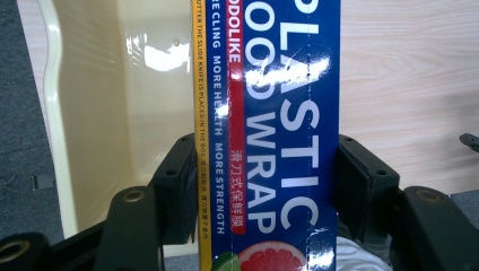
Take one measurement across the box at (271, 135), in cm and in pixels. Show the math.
True size: about 5.0 cm
Opposite edges: (197, 135), (338, 135)
Size in the image = 338 - 197 = 141 px
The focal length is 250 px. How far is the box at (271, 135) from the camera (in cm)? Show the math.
Depth = focal length * true size / size in the image = 250 * 5.0 / 141 = 8.9 cm
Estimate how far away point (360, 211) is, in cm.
7.4
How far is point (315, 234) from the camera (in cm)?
8.9
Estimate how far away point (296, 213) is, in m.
0.088
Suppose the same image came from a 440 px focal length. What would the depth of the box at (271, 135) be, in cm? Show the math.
Depth = focal length * true size / size in the image = 440 * 5.0 / 141 = 15.6 cm
